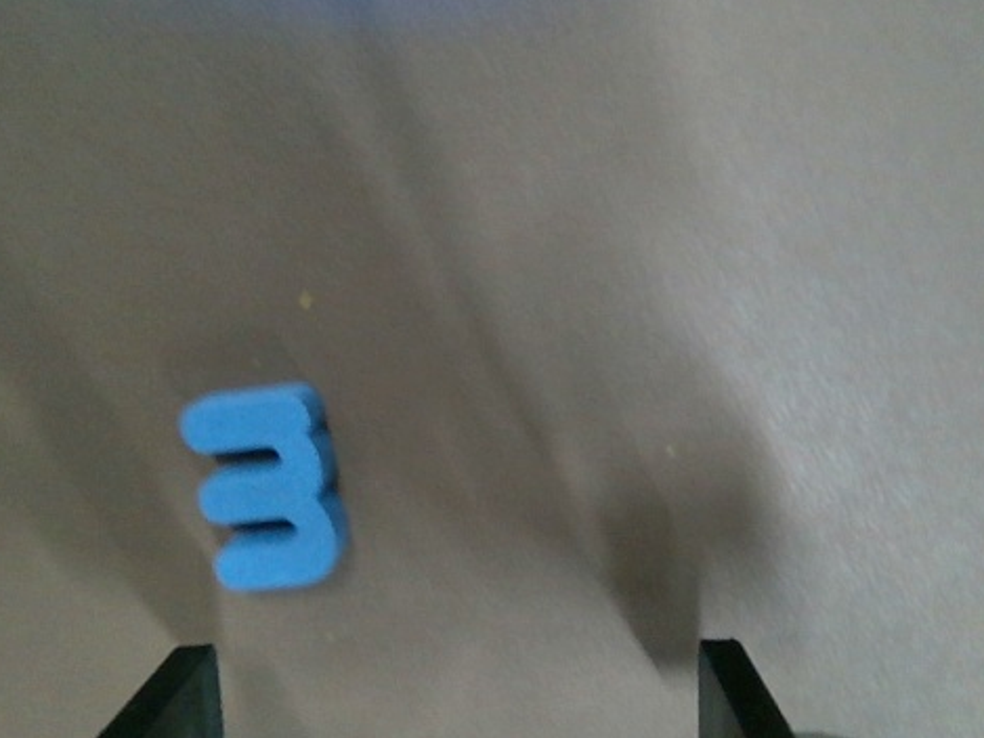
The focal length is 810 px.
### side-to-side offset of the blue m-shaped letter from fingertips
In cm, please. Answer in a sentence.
The left/right displacement of the blue m-shaped letter relative to the tool tip is 3.4 cm to the left.

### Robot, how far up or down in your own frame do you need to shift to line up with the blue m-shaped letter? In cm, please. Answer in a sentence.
To bring the jaws onto the blue m-shaped letter vertically in the wrist view, the gripper should travel 3.8 cm up.

